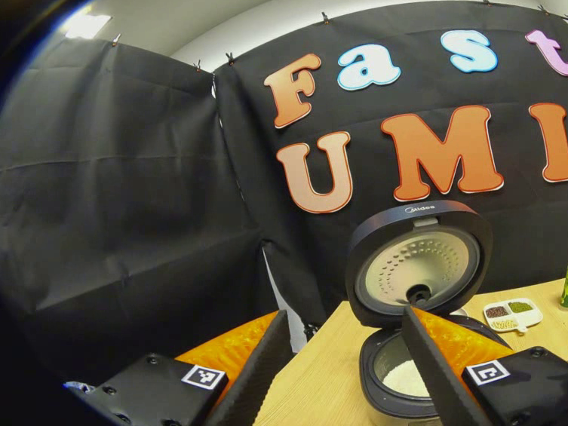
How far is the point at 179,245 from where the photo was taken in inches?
30.23

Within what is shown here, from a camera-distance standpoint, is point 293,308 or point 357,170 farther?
point 293,308

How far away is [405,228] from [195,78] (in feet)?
4.068

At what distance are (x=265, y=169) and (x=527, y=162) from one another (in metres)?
1.016

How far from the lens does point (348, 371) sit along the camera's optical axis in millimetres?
442

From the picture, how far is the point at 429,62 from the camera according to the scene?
0.555 meters

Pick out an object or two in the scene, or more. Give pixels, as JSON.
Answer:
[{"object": "rice cooker", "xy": [409, 396]}]

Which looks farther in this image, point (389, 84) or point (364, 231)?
point (389, 84)

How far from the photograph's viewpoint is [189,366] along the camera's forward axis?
0.076 metres

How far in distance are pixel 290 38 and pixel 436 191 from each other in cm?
101.4

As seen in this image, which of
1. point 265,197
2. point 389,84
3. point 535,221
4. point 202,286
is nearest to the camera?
point 535,221

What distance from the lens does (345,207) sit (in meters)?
0.839

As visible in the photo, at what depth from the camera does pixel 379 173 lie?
73.5 centimetres

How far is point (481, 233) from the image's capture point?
23.6 cm

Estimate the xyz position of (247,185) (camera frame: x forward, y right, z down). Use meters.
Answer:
(1.107, -0.171, -0.141)

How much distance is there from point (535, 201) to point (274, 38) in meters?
1.390

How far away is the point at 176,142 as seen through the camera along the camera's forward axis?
85.5 cm

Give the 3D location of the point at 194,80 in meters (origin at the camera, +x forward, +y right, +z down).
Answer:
(0.991, -0.494, -0.737)
